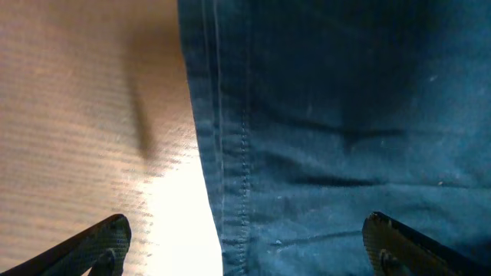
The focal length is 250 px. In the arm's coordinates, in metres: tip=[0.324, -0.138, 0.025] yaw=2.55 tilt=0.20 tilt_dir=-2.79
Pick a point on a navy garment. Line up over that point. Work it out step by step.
Navy garment: pixel (340, 84)
Where the gripper would land: (237, 183)
Offset right in the image ~ 0.049 m
Offset up in the image ~ 0.050 m
Image right, in the arm's axes = (cos(yaw), sin(yaw)) = (cos(2.55), sin(2.55)) = (-0.830, 0.558)
Image up, in the arm's axes = (-sin(yaw), cos(yaw)) = (-0.558, -0.830)
Move = offset right * image right + offset up * image up = 0.049 * (-0.830, 0.558) + 0.050 * (-0.558, -0.830) = (-0.069, -0.014) m
New position = tip + move = (0.324, -0.138) + (-0.069, -0.014) = (0.255, -0.152) m
Length of the move = sqrt((-0.069)**2 + (-0.014)**2) = 0.070 m
Lined up before the move (within 0.02 m)? 0.070 >= 0.02, so no
